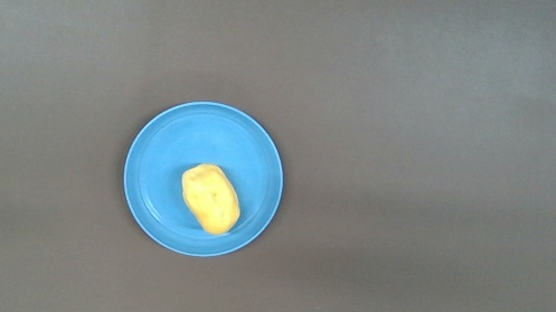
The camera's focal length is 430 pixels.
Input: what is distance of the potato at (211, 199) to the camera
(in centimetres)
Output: approx. 51.7 cm
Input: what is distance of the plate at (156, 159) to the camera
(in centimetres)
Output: approx. 55.2 cm
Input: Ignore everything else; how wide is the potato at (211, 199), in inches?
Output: approx. 2.3 in
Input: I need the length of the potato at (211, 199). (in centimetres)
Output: approx. 8.7 cm
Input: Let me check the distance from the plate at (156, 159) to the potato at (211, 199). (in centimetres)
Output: approx. 9.4 cm
